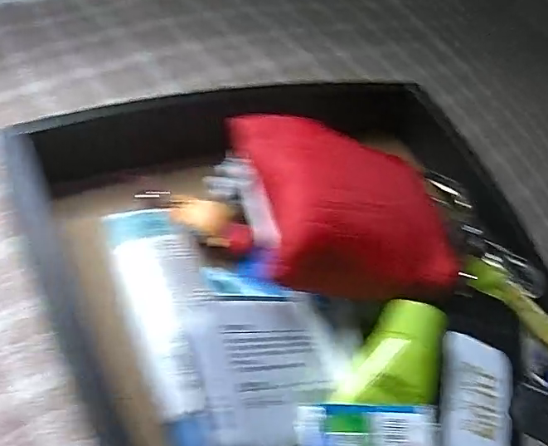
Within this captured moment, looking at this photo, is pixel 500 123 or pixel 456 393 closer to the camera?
pixel 456 393

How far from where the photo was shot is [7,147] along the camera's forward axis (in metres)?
0.229

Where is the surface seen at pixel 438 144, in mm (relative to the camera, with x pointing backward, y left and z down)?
(-387, -131, -67)

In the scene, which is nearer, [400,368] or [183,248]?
[400,368]

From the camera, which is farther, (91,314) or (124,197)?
(124,197)

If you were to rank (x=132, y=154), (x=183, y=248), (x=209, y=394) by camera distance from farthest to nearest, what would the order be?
1. (x=132, y=154)
2. (x=183, y=248)
3. (x=209, y=394)

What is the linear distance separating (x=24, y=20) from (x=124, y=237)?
24.8 cm

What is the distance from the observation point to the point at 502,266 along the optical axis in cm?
28.0

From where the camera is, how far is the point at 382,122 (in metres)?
0.402

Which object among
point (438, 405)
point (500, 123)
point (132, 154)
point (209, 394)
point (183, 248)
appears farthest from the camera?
point (500, 123)

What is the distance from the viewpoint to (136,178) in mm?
295

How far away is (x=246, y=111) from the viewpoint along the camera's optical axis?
0.318 metres

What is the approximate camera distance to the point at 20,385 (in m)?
0.205

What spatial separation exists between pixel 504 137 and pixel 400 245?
0.353 metres

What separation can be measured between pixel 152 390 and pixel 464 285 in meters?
0.170

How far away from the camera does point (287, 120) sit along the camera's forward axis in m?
0.266

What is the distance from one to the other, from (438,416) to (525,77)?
2.039ft

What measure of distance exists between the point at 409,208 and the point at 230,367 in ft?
0.419

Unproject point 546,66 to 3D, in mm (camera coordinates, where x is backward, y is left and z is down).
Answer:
(-757, -470, -293)

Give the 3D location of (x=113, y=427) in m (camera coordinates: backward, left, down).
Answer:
(-0.170, 0.058, 0.075)

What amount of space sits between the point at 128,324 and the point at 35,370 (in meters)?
0.052

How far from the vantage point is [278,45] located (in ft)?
1.451

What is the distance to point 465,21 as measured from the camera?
0.691m
